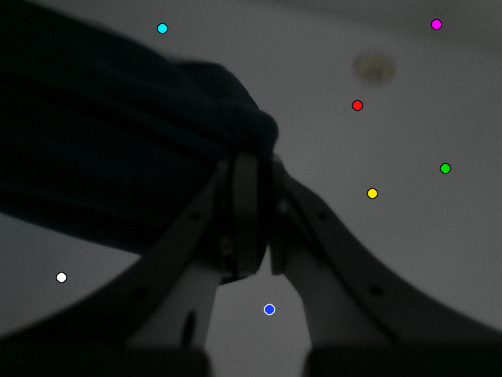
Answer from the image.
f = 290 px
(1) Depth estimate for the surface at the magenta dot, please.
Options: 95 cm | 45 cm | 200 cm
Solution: 45 cm
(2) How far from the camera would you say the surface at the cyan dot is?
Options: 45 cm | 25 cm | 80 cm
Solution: 45 cm
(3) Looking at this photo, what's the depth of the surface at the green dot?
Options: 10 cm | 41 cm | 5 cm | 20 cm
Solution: 41 cm
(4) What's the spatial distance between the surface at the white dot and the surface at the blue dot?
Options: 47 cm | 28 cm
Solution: 28 cm
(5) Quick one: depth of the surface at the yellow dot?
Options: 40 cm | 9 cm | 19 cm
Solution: 40 cm
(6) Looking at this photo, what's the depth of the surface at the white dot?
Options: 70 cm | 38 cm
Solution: 38 cm
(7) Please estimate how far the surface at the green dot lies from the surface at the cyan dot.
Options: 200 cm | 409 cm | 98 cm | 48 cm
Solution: 48 cm
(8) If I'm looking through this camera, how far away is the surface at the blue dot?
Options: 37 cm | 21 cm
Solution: 37 cm
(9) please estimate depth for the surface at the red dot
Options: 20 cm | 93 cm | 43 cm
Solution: 43 cm
